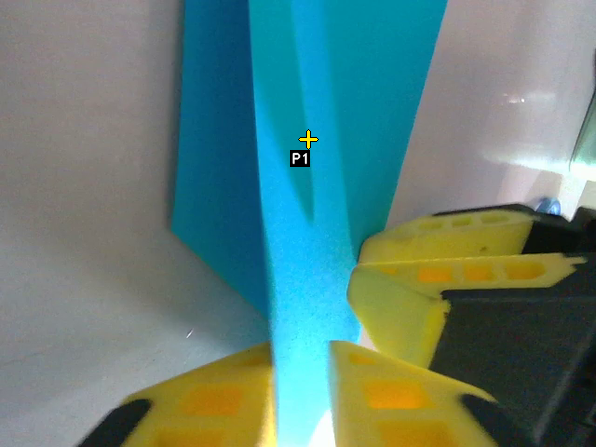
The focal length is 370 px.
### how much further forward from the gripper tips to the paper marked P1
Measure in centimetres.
about 3.8 centimetres

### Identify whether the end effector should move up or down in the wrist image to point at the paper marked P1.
up

